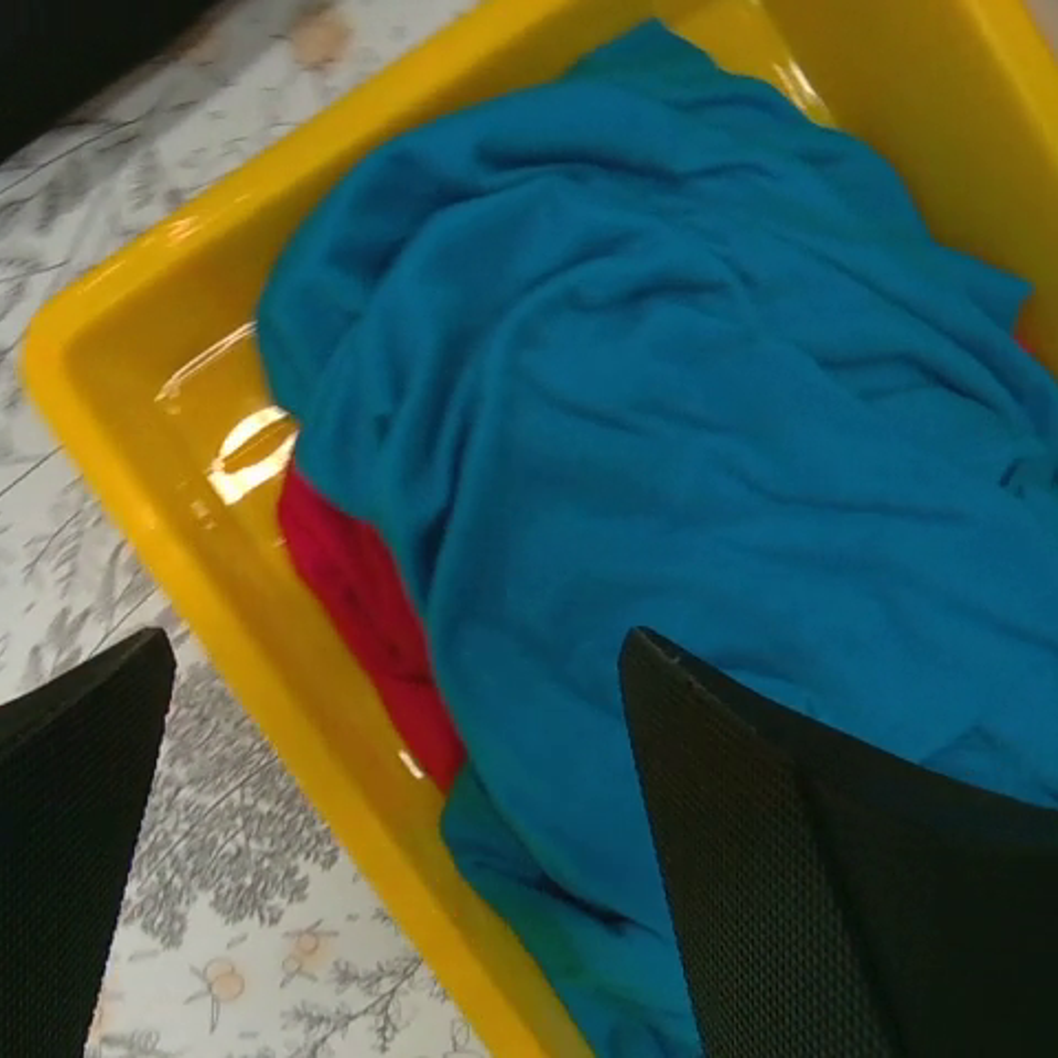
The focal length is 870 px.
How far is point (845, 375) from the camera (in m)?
0.228
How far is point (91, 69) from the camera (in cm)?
21.9
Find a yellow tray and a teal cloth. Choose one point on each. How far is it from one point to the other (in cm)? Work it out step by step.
Yellow tray: pixel (139, 362), depth: about 23.6 cm
Teal cloth: pixel (633, 351), depth: about 21.5 cm
Offset in the image plane: about 12.9 cm
Depth offset = 23.6 - 21.5 = 2.1 cm
Straight-line distance = sqrt(offset in the image plane^2 + depth offset^2) = sqrt(12.9^2 + 2.1^2) = 13.1 cm
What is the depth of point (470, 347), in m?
0.211
